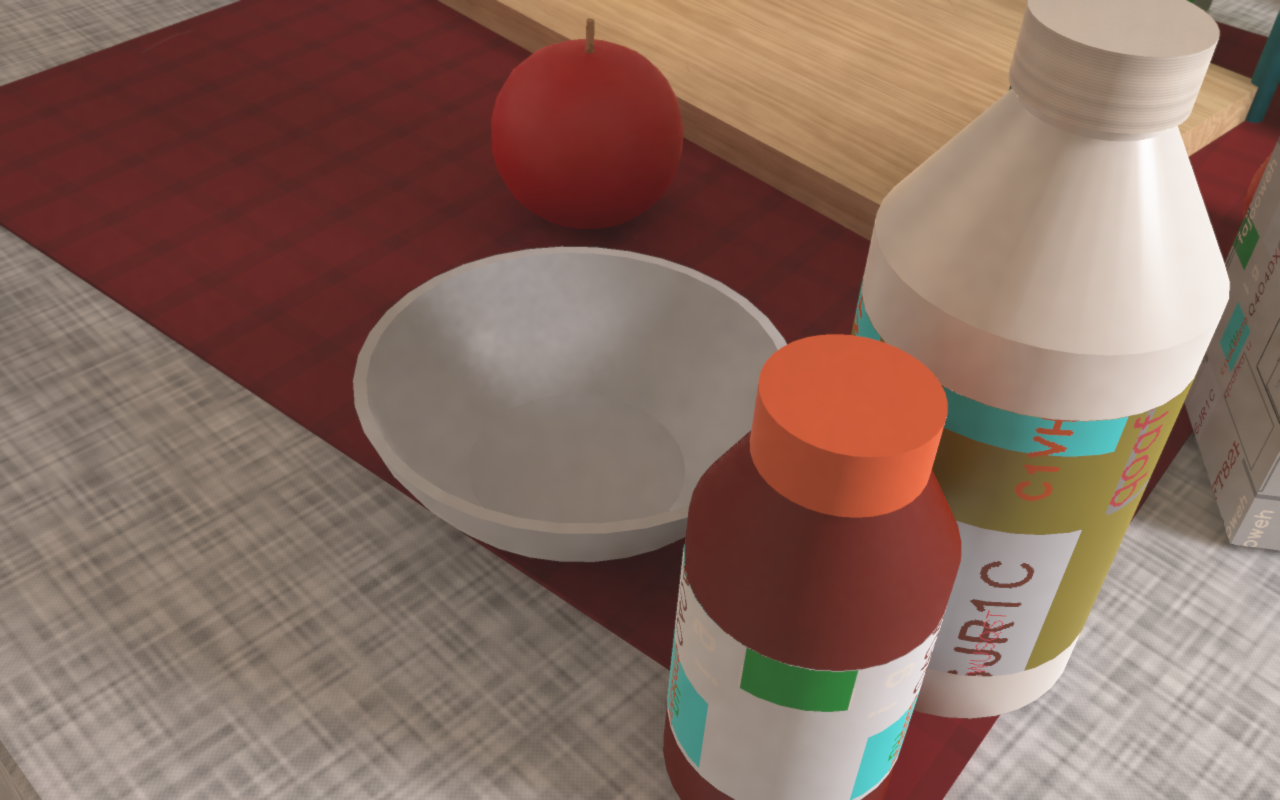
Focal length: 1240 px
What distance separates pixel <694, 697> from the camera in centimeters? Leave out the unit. 23.0
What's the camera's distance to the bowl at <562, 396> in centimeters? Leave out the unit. 33.9
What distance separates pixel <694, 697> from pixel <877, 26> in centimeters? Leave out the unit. 35.8
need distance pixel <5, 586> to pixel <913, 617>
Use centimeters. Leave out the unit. 20.9
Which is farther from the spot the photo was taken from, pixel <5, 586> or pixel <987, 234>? pixel <5, 586>
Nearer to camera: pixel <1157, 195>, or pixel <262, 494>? pixel <1157, 195>
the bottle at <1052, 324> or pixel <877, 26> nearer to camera bottle at <1052, 324>
